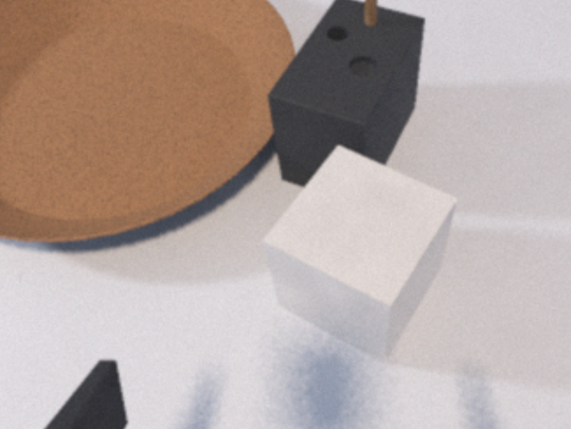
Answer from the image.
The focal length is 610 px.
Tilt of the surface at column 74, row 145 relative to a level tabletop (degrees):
0
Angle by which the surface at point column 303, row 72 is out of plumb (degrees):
90
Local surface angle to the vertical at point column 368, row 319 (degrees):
0
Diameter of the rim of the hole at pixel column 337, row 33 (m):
0.011
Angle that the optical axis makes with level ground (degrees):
54
